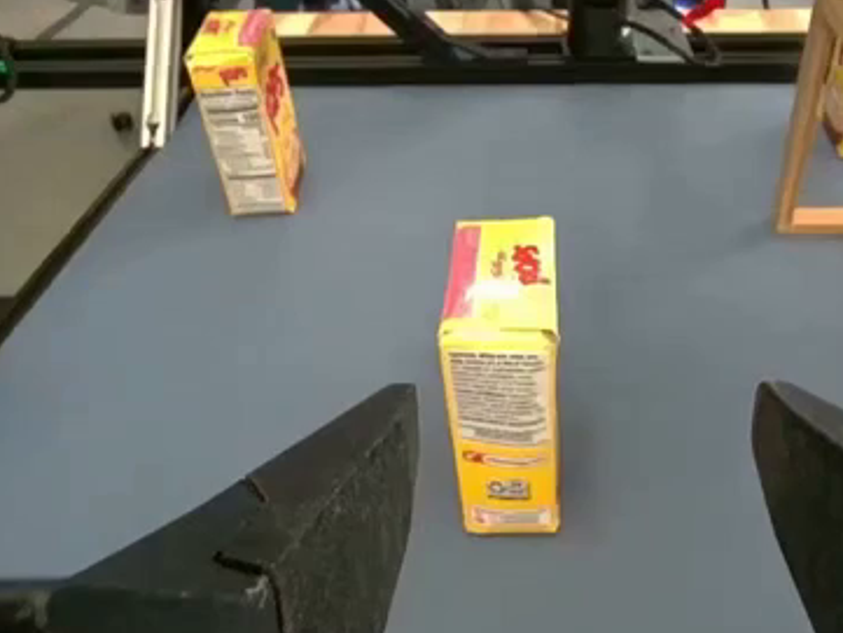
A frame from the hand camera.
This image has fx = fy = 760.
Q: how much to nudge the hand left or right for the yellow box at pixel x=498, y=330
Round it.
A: left 2 cm
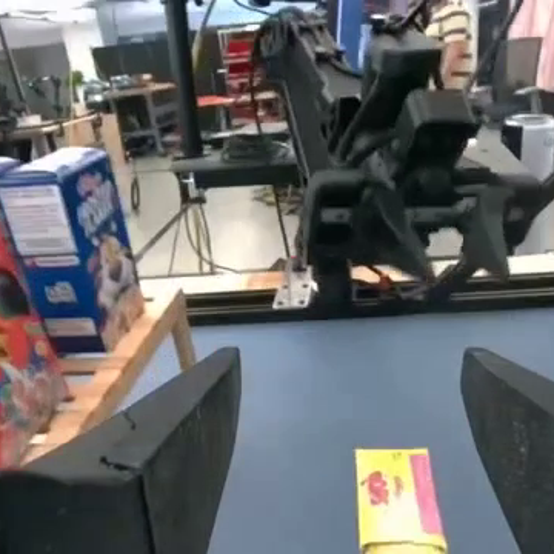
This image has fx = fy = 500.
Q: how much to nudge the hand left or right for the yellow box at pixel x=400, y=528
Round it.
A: right 3 cm
